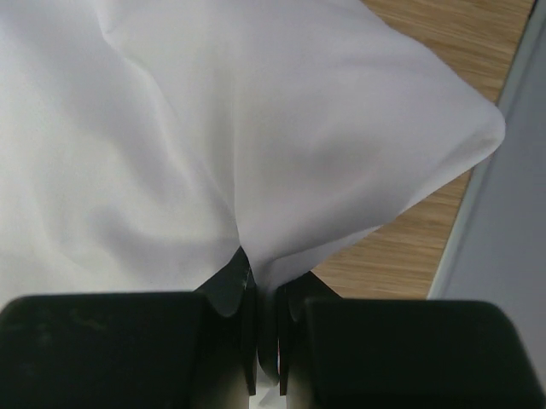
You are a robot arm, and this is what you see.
Please estimate how far pixel (152, 25) lies from pixel (337, 138). In inches, please. Just the number.
=> 3.8
Which one is more distant from the lens: pixel (255, 332) or pixel (135, 211)?
=> pixel (135, 211)
I want the one farther from the camera, pixel (185, 239) or pixel (152, 25).
=> pixel (185, 239)
